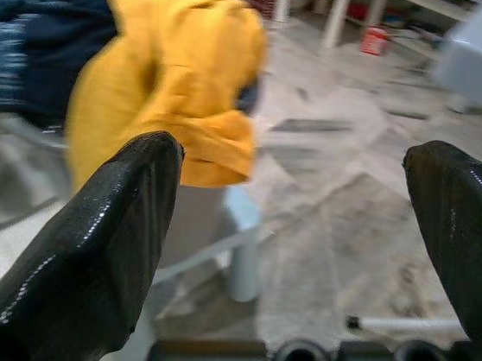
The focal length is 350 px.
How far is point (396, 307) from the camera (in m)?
0.913
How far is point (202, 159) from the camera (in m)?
0.320
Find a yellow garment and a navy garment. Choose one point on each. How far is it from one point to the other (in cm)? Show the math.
Yellow garment: pixel (179, 62), depth: about 33.4 cm
Navy garment: pixel (62, 39), depth: about 32.9 cm
Difference across the image: about 11.1 cm
Depth difference = 33.4 - 32.9 = 0.5 cm
Straight-line distance = sqrt(difference across the image^2 + depth difference^2) = sqrt(11.1^2 + 0.5^2) = 11.1 cm
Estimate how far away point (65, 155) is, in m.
0.337
